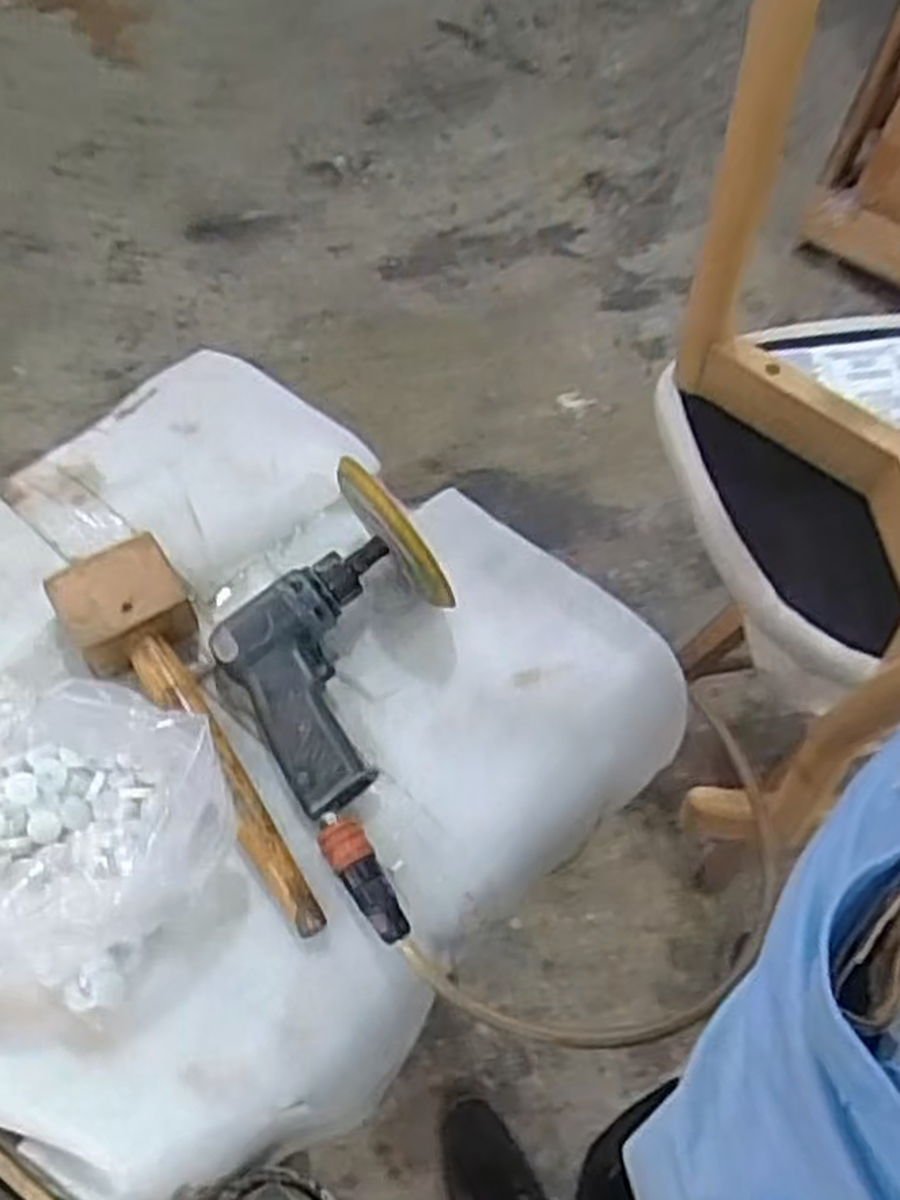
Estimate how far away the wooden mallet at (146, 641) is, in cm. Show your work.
Edges: (105, 547), (300, 937)
Physical size ~ 26.6 cm
Apparent size = sqrt((300 - 105)**2 + (937 - 547)**2) = 436 px
Focal length ~ 990 px
Distance from the camera = focal length * physical size / apparent size = 990 * 26.6 / 436 = 60.4 cm
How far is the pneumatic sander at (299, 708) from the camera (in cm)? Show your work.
Edges: (344, 460), (402, 942)
Physical size ~ 29.2 cm
Apparent size = sqrt((402 - 344)**2 + (942 - 460)**2) = 485 px
Distance from the camera = focal length * physical size / apparent size = 990 * 29.2 / 485 = 59.6 cm
